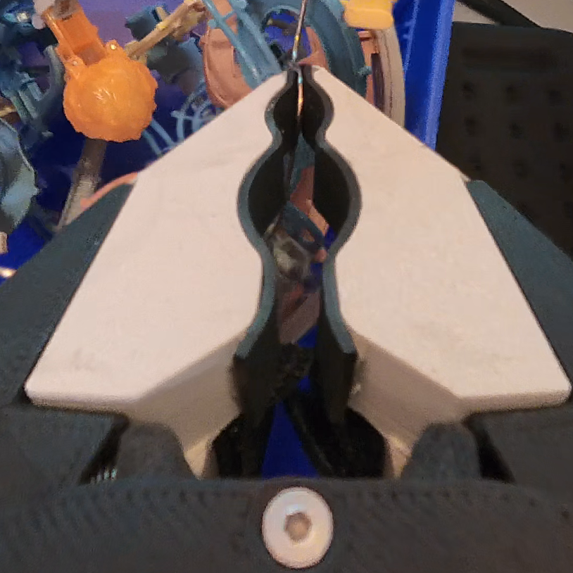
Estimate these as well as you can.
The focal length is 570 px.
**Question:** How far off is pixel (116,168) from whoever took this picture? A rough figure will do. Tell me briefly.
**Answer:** From the viewpoint of this photo, pixel (116,168) is 0.18 m away.

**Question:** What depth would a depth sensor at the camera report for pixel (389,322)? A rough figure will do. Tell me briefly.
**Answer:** Measured from the camera, pixel (389,322) is 0.08 m away.

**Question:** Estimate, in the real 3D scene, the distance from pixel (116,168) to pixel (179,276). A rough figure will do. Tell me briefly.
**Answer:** From pixel (116,168) to pixel (179,276) it is 0.12 m.

